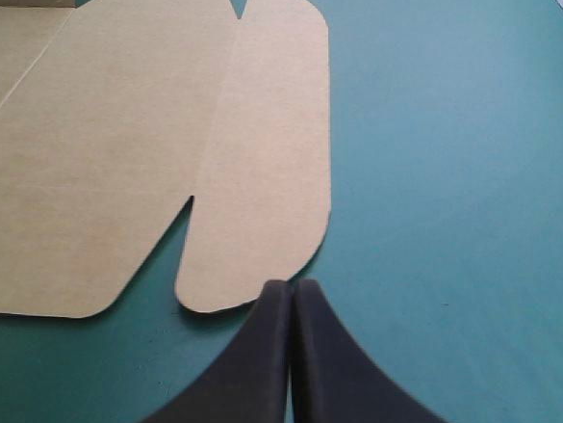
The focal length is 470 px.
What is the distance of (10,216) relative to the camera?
33.1 cm

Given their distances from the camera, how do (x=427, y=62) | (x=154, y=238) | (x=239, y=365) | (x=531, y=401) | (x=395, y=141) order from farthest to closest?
(x=427, y=62) > (x=395, y=141) > (x=154, y=238) > (x=531, y=401) > (x=239, y=365)

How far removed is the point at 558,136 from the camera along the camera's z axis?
1.388 feet

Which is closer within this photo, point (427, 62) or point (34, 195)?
point (34, 195)

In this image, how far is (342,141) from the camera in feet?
1.331

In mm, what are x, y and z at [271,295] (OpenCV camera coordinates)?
(-2, 19, 109)

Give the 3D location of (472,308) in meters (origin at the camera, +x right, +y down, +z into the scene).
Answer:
(0.119, 0.061, 0.302)

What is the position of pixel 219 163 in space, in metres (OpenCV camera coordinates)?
(-0.049, -0.038, 0.378)

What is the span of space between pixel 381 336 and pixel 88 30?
433mm

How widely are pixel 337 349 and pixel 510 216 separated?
0.314 m

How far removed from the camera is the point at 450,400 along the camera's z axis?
0.264 meters

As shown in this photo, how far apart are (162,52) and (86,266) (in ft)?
0.869

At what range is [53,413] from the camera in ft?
0.818

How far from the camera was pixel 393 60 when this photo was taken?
1.635ft

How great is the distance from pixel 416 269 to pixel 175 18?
39.4 centimetres

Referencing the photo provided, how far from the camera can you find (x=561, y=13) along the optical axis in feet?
1.941

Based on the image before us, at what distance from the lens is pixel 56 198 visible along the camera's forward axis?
344 millimetres

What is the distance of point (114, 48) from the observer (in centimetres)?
48.2

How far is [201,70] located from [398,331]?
31.4 cm

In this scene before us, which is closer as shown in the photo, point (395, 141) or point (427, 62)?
point (395, 141)

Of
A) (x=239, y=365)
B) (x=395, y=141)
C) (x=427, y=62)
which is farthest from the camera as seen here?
(x=427, y=62)

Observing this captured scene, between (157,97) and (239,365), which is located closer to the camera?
(239,365)

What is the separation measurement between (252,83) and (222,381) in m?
0.411
